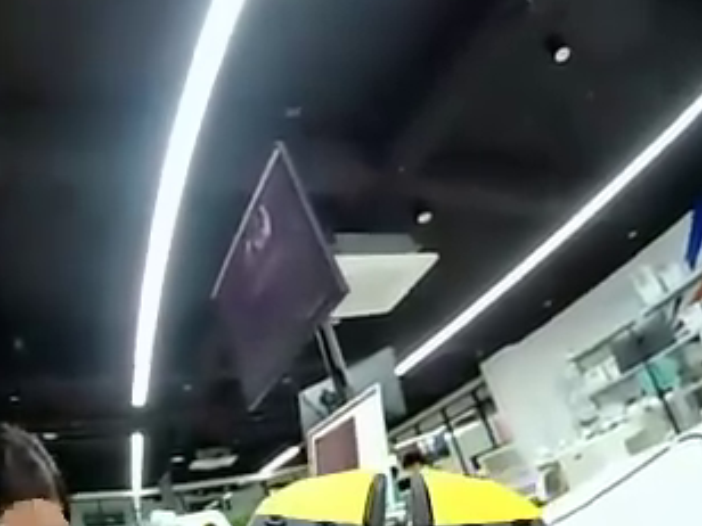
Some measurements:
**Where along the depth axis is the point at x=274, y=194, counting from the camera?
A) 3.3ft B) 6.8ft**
A

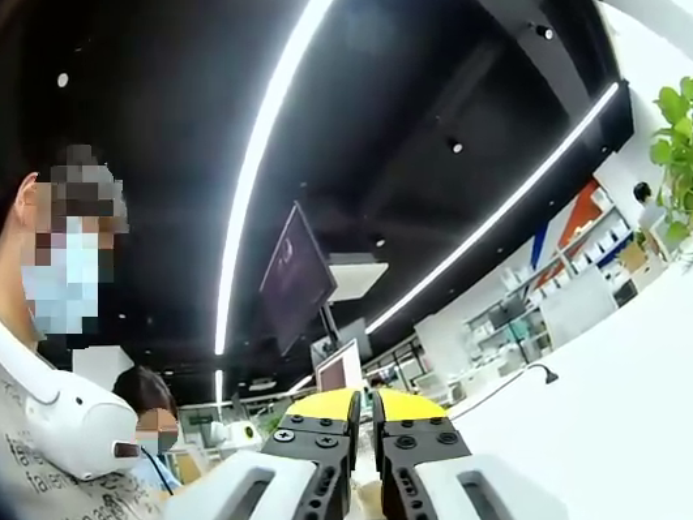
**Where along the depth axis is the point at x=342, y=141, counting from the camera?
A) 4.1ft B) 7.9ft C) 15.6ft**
B

